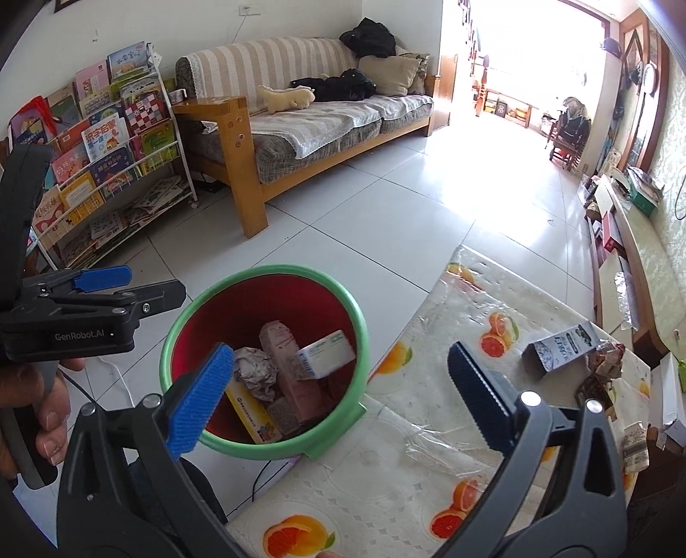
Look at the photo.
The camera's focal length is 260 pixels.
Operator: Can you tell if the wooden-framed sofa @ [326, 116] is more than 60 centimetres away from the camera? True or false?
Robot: true
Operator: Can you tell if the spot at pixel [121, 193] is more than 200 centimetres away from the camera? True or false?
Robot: false
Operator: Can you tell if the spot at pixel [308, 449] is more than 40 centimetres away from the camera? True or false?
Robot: false
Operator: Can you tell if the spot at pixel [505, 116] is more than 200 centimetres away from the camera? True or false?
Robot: true
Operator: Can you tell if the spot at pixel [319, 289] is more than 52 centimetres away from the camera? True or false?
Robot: false
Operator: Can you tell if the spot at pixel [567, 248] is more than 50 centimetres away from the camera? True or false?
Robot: true
